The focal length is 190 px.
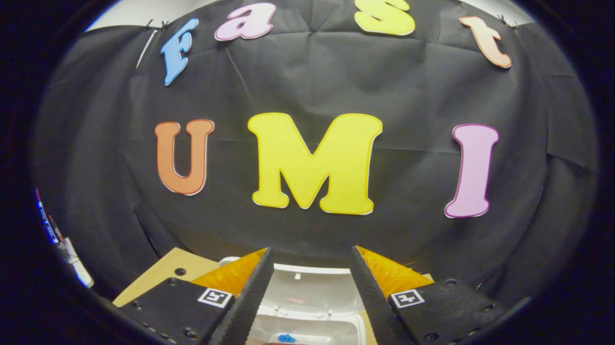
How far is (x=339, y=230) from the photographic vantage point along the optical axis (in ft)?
1.68

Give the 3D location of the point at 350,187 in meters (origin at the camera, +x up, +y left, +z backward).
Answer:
(-0.045, -0.113, -0.484)

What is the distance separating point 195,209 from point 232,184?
217 millimetres

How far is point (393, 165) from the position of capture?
1.470 ft

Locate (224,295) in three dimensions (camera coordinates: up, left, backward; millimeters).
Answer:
(-67, 41, -65)

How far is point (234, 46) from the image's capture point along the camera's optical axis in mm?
462

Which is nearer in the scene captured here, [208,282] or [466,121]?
[208,282]

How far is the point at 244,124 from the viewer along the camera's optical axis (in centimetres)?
50.8

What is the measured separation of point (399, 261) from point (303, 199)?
1.316 ft

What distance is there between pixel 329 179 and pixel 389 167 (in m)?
0.16

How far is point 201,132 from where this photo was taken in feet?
1.76

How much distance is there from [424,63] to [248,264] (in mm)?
610

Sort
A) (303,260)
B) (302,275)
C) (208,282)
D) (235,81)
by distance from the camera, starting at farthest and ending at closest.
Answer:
(303,260) → (235,81) → (302,275) → (208,282)

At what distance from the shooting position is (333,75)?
43.6cm

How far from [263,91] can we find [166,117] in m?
0.43

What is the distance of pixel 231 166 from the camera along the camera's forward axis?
537mm

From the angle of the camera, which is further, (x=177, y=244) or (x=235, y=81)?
(x=177, y=244)

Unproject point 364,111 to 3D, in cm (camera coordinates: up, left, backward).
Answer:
(17.6, -14.3, -43.9)

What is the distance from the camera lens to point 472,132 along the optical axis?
35.1cm

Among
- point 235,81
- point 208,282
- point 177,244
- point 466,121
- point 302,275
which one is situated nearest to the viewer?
point 208,282

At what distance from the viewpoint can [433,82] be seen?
371 mm

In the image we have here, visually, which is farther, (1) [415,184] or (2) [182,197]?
(2) [182,197]

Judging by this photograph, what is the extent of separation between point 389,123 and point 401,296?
17.93 inches
